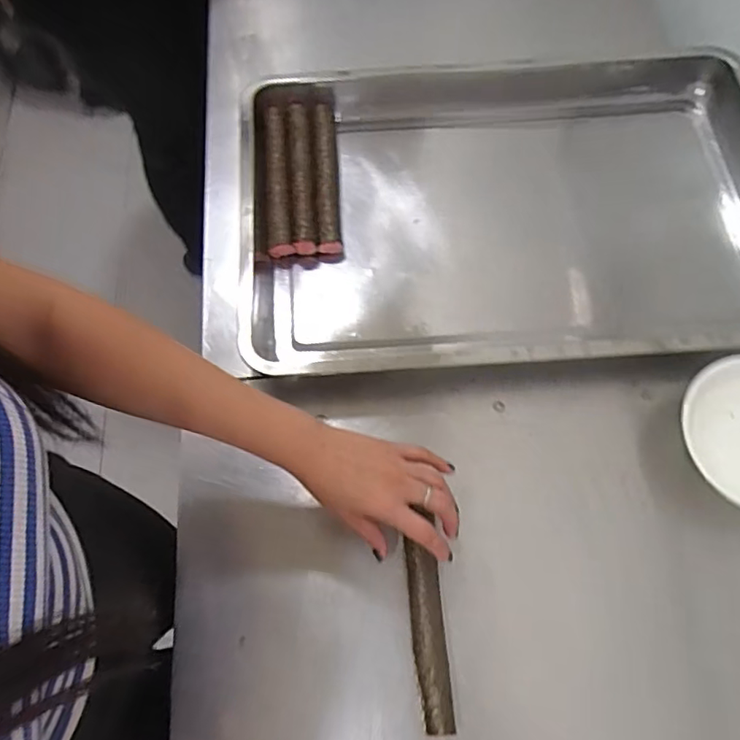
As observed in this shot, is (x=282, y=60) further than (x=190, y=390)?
Yes

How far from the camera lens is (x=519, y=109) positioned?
713mm

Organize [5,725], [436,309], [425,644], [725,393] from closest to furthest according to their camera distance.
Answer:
[5,725] < [425,644] < [725,393] < [436,309]

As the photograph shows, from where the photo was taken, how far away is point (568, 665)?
0.512 m

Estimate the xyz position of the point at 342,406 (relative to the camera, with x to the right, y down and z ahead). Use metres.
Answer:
(-0.028, 0.037, 0.582)

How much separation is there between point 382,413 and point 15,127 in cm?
188.4

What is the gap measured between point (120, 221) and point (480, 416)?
5.786 feet

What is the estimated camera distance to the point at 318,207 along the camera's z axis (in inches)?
25.19

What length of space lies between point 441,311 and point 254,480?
0.867ft

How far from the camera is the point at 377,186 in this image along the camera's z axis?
0.679 metres

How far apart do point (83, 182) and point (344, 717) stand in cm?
191.9

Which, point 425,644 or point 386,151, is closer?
point 425,644

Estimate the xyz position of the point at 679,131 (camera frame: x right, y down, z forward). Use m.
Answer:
(0.371, -0.286, 0.722)

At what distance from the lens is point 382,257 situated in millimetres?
651

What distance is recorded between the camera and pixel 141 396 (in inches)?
16.38

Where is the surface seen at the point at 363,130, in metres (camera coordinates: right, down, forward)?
(-0.009, -0.294, 0.721)

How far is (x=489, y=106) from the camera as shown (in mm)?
707

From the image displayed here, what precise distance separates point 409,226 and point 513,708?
49.2cm

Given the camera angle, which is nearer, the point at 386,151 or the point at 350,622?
the point at 350,622

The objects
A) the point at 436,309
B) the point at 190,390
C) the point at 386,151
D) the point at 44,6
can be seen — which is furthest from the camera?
the point at 44,6

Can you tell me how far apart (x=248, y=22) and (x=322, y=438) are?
2.196 feet

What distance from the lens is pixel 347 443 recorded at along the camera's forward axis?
466 millimetres

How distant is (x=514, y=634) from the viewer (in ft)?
1.684
